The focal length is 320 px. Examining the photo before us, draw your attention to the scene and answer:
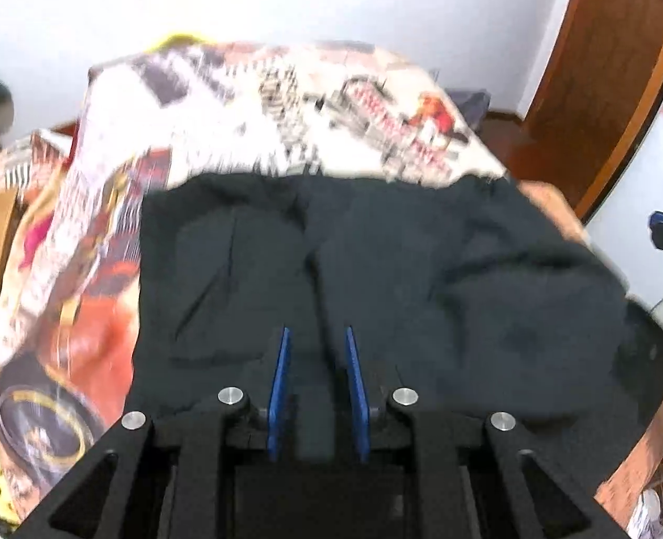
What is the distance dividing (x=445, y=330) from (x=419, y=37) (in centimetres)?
164.2

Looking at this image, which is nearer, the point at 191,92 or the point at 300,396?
the point at 300,396

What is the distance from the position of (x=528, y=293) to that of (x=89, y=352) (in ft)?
1.197

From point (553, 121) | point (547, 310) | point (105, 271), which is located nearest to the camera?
point (547, 310)

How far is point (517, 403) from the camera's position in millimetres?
163

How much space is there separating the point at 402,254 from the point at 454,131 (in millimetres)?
464

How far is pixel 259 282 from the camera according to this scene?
0.250 m

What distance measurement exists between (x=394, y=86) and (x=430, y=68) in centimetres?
117.3

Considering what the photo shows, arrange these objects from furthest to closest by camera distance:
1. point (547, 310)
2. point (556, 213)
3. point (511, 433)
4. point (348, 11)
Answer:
point (348, 11) > point (556, 213) > point (547, 310) > point (511, 433)

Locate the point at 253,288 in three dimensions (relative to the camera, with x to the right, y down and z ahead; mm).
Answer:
(-61, 15, 247)

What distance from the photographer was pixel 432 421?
2.82 inches

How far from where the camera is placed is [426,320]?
0.221m

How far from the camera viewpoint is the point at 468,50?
4.523 ft

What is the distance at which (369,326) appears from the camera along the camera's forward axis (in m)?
0.211

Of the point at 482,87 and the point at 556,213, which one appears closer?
the point at 556,213

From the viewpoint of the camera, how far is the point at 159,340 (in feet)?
0.758

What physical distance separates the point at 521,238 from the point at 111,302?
1.275 feet

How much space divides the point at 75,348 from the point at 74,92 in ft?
4.602

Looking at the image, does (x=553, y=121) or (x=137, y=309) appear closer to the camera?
(x=137, y=309)

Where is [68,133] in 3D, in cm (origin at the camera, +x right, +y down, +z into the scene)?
(-69.0, -34.9, 57.5)

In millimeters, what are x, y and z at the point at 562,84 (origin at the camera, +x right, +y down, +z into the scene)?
(1521, -1170, 1414)

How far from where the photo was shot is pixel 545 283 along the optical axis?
207 mm

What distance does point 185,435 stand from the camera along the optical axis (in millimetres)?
64
